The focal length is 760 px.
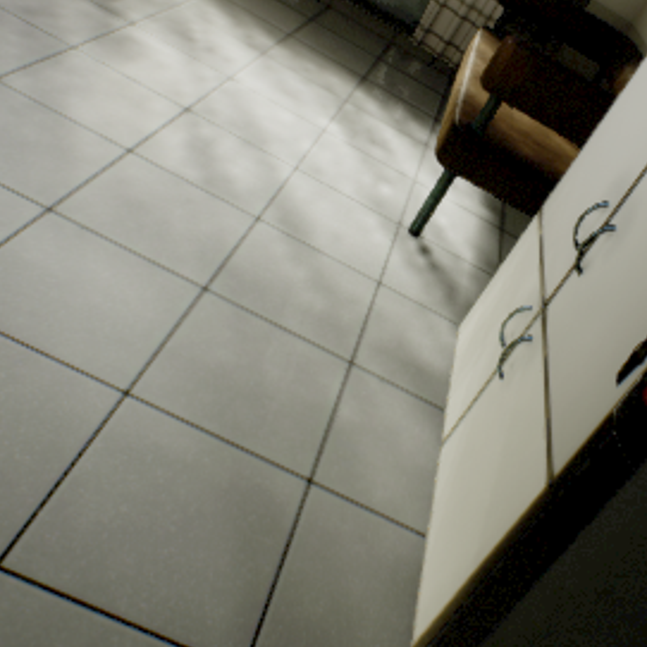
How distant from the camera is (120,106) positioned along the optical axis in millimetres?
3022

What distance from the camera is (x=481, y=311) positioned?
2.47 m

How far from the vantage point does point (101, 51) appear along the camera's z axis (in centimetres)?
328

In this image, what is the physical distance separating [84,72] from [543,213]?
6.23ft

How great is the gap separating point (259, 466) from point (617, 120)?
4.36ft

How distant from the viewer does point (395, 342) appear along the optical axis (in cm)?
265

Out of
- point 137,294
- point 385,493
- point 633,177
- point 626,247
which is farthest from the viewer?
point 137,294

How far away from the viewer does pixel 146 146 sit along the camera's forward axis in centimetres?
289

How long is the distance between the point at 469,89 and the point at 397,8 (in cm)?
201

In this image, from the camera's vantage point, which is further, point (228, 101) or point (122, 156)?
point (228, 101)

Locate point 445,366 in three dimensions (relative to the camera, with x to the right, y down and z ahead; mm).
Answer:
(434, 138, 2675)

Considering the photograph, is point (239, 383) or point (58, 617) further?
point (239, 383)

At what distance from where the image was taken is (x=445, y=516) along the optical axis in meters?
1.88

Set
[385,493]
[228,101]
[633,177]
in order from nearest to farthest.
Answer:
1. [633,177]
2. [385,493]
3. [228,101]

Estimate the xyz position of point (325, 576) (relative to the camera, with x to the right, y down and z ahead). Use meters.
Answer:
(0.03, 0.56, 1.90)

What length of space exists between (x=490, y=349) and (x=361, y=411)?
43 cm

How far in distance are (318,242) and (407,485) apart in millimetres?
1063

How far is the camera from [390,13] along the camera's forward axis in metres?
5.04

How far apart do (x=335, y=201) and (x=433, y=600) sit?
1850 mm

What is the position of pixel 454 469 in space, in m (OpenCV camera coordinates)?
(0.34, 0.35, 1.97)

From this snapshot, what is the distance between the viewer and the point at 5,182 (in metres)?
2.43

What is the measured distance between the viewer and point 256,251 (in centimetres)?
270

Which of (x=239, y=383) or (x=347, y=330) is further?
(x=347, y=330)
